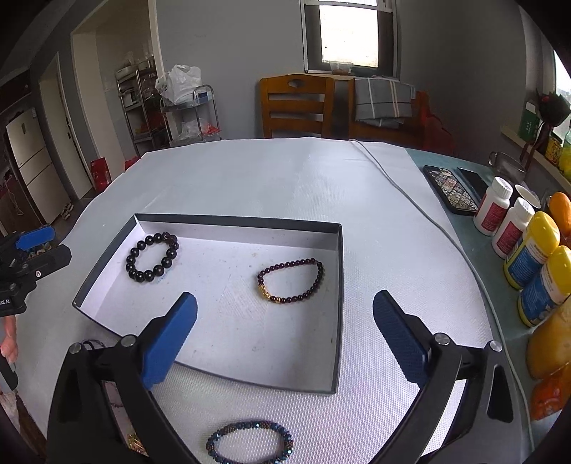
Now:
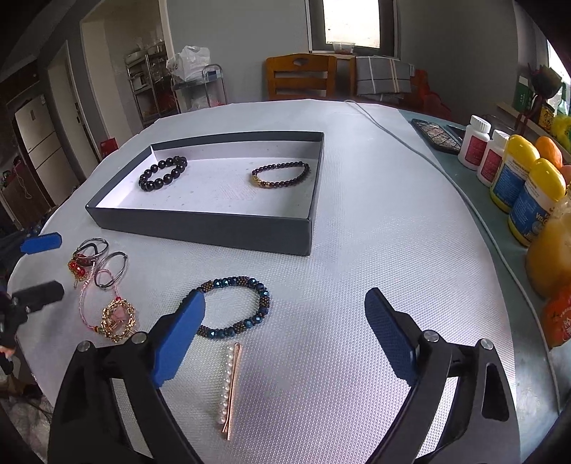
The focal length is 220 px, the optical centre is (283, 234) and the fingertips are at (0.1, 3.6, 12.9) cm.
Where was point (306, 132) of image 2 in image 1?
[319, 222]
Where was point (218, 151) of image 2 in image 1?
[214, 231]
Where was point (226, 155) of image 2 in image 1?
[224, 237]
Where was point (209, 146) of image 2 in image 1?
[203, 226]
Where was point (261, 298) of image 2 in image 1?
[285, 442]
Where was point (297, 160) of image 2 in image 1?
[308, 256]
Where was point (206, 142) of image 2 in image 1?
[199, 221]
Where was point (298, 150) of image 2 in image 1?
[310, 240]
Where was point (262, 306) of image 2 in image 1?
[286, 449]
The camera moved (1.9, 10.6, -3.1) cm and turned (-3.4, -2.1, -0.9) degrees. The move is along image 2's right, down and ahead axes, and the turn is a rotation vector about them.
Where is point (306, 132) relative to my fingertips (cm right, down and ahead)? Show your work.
Match in image 1: (319, 222)
Lens distortion: too large to triangulate
Estimated depth ≈ 26.0 cm
Right of the camera ≈ 2.9 cm
Down from the camera ≈ -13.1 cm
From the fingertips = (right, down, depth) - fingertips = (2.9, -13.1, 26.0) - (0.1, 3.6, 12.9) = (2.8, -16.7, 13.1) cm
Between the fingers? no
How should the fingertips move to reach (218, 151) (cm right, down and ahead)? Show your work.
Match in image 1: (214, 231)
Lens distortion: too large to triangulate
Estimated depth ≈ 30.2 cm
Right of the camera ≈ -9.7 cm
Down from the camera ≈ -12.4 cm
From the fingertips = (right, down, depth) - fingertips = (-9.7, -12.4, 30.2) - (0.1, 3.6, 12.9) = (-9.8, -16.0, 17.3) cm
Between the fingers? no
